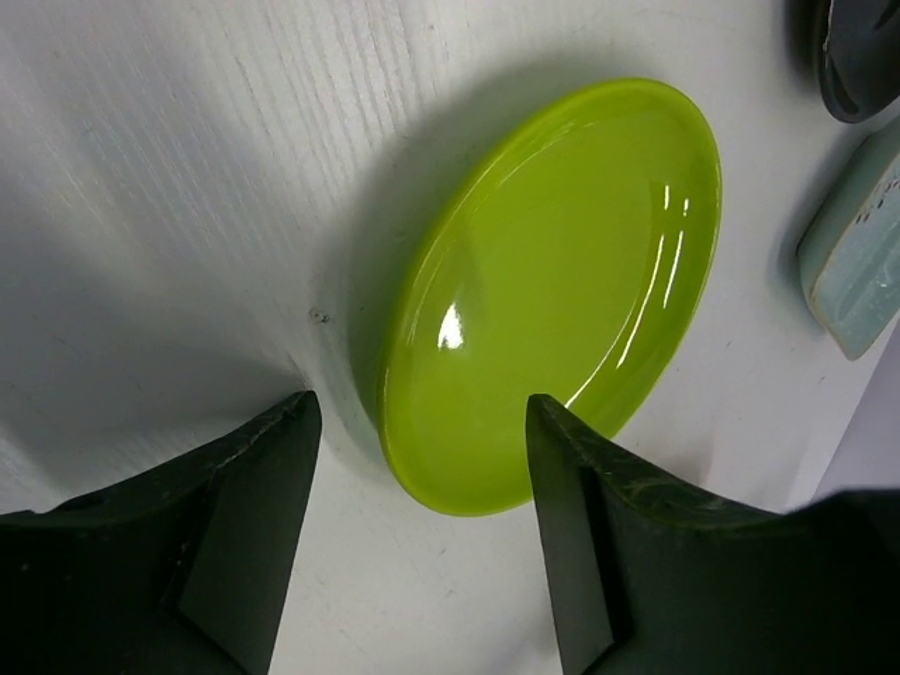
How far past the fingertips, in the pointing direction, is the lime green plate at column 563, row 281? Measure in mm. Just the number.
Answer:
53
